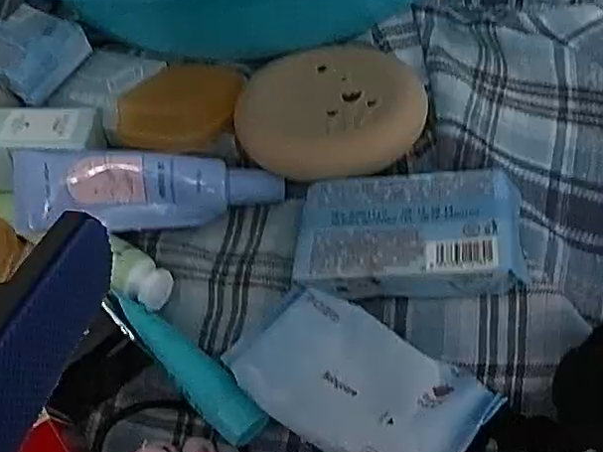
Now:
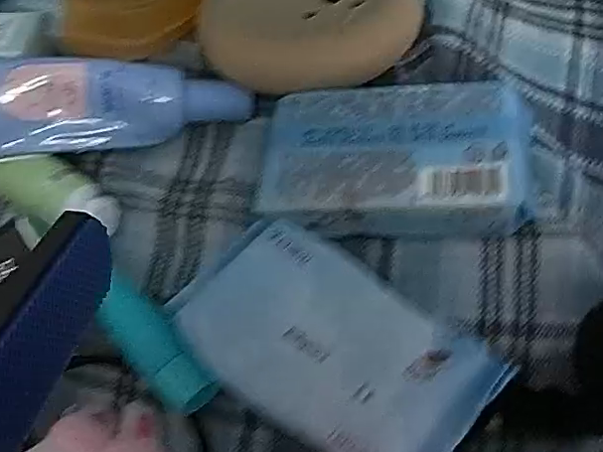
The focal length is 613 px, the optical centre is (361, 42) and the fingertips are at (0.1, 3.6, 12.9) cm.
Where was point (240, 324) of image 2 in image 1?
[283, 370]
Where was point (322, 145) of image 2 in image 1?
[346, 225]
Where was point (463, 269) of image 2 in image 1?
[464, 323]
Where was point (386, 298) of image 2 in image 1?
[403, 346]
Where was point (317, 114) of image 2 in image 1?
[341, 199]
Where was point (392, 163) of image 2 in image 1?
[404, 238]
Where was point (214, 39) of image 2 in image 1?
[249, 134]
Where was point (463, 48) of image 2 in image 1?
[463, 136]
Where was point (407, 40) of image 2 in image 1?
[415, 132]
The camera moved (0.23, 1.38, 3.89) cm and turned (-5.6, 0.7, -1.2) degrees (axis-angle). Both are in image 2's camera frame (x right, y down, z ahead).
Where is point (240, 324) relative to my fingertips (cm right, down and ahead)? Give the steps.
Same point in image 1: (283, 370)
Lens distortion: large, but it mostly cancels out here
Corrected for the turn = (283, 370) rotated by (5.6, -0.7, 1.2) degrees = (273, 295)
Shift in x = 273 - 240 = 33 px
Pixels from centre = 273 - 361 = -88 px
Depth = (focal length · move right - pixels from centre · move ahead) / shift = (613 · 0.23 - (-88) · 3.89) / 33 = (140.99 - (-342.32)) / 33 = 483.31 / 33 = 14.6 cm
Right of the camera ≈ -3.2 cm
Down from the camera ≈ 7.4 cm
Offset = (right, down, depth) - fingertips = (-3.2, 7.4, 14.6) - (0.1, 3.6, 12.9) = (-3.3, 3.8, 1.7) cm
Between the fingers? no
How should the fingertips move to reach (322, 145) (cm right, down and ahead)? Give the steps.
Same point in image 1: (346, 225)
Lens distortion: too large to triangulate
Depth ≈ 17.6 cm
Right of the camera = (x - centre x) · depth / focal length = (322 - 361) · 17.6 / 613 = -1.1 cm
Down from the camera = (y - centre y) · depth / focal length = (145 - 42) · 17.6 / 613 = 3.0 cm
Offset = (right, down, depth) - fingertips = (-1.1, 3.0, 17.6) - (0.1, 3.6, 12.9) = (-1.2, -0.6, 4.7) cm
Between the fingers? no
